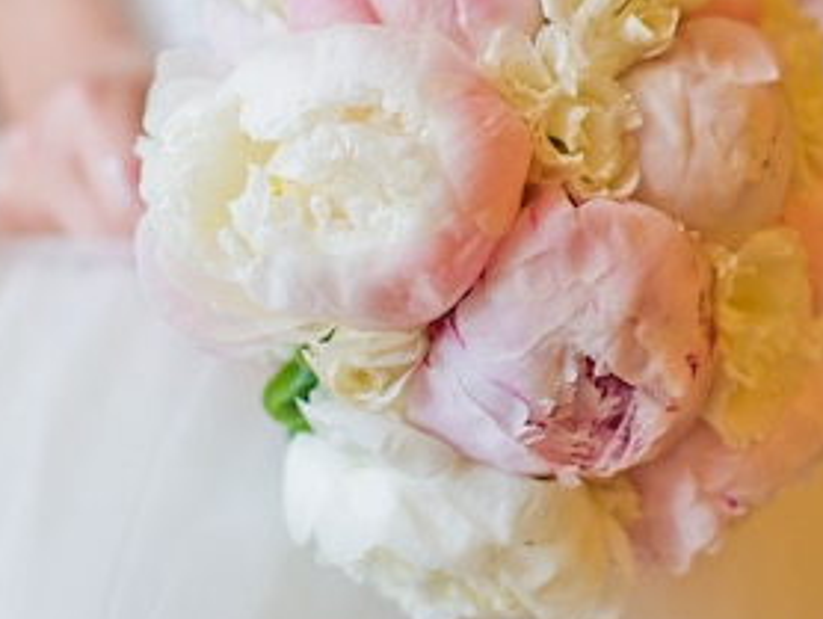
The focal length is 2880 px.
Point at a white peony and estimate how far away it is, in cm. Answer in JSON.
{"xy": [454, 528], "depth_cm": 81.7}
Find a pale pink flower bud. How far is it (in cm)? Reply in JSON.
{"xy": [572, 345], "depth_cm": 76.4}
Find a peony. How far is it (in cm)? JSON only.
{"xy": [327, 185], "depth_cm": 76.1}
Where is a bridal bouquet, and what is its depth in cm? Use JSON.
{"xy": [513, 202], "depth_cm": 76.9}
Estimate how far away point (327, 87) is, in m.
0.763
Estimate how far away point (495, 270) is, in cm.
77.2
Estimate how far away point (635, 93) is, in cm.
79.8
